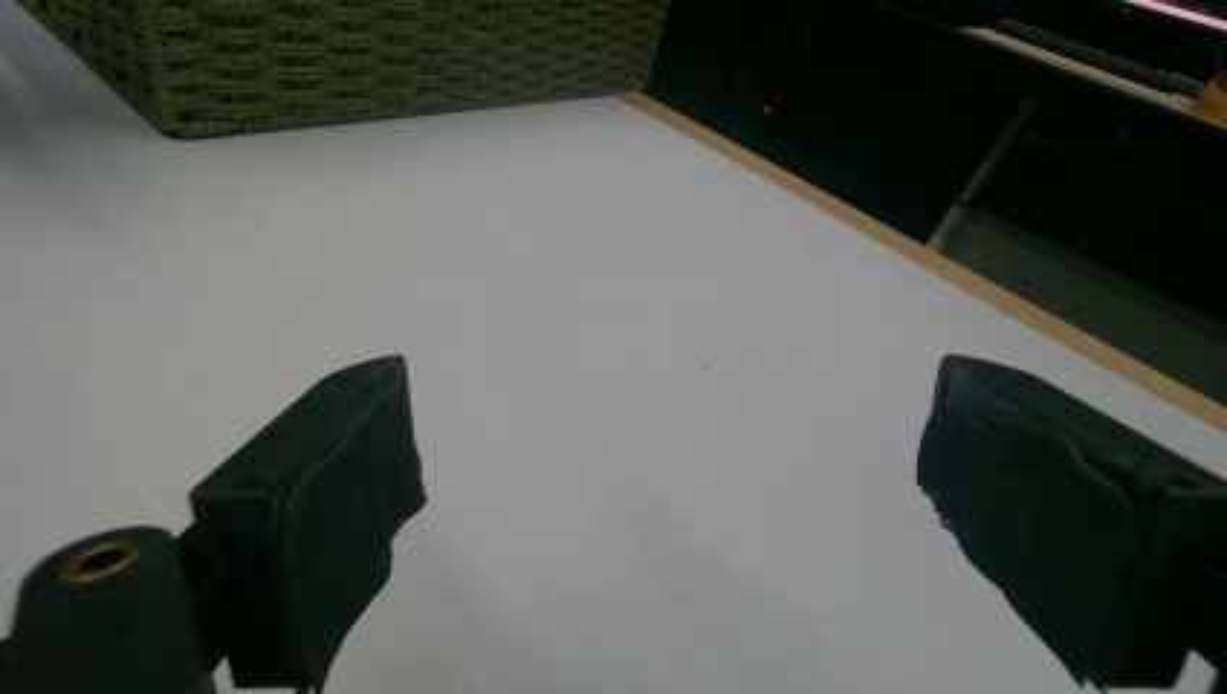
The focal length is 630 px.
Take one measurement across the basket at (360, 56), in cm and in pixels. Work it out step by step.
True span ≈ 37.4 cm
Opposite edges: (94, 69), (649, 69)
Apparent span = 649 − 94 = 555 px
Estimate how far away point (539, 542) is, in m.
0.181
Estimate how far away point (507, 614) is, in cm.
16.3
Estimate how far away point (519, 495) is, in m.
0.192
